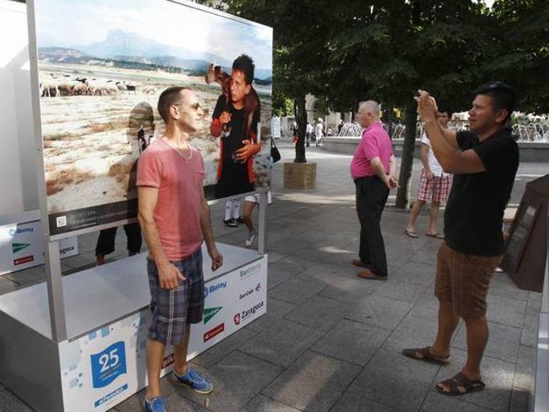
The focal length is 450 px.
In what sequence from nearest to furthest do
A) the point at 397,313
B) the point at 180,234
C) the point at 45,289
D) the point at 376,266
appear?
the point at 180,234 < the point at 45,289 < the point at 397,313 < the point at 376,266

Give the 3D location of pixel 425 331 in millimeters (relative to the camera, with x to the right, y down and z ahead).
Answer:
(1296, 1085, 3950)

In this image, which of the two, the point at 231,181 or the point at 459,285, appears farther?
the point at 231,181

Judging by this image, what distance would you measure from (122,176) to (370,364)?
225 cm

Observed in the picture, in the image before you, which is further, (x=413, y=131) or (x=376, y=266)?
(x=413, y=131)

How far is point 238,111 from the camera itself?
3.54m

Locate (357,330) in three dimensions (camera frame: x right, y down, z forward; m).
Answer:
(0.71, 1.08, 3.91)

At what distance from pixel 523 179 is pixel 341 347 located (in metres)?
12.2

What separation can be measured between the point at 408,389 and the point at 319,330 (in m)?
0.96

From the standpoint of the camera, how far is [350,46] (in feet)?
22.8

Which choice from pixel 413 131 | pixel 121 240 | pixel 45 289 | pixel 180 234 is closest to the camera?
pixel 180 234

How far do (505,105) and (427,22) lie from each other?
573 centimetres

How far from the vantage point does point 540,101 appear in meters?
7.31

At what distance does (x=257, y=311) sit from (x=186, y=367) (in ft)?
3.78

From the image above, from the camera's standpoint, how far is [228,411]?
109 inches

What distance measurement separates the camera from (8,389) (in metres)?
2.84

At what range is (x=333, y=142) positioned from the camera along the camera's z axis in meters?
26.1

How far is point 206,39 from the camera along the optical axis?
3106 mm

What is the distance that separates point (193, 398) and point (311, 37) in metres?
7.05

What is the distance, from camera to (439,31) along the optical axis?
6735 millimetres

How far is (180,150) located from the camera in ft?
8.34

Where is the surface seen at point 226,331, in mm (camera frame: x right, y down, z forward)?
(-403, 1049, 3699)
